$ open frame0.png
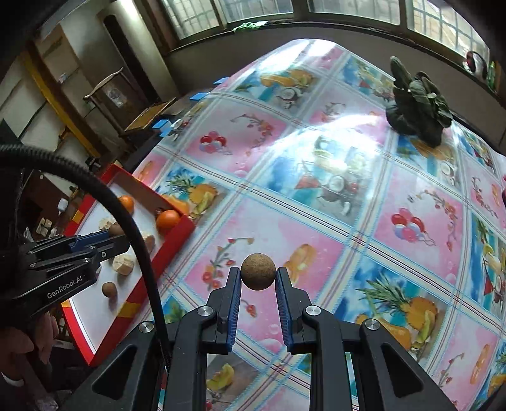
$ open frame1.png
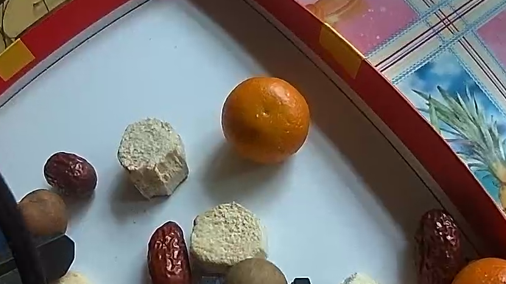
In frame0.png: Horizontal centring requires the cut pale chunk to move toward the right.
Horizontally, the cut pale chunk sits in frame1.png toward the left.
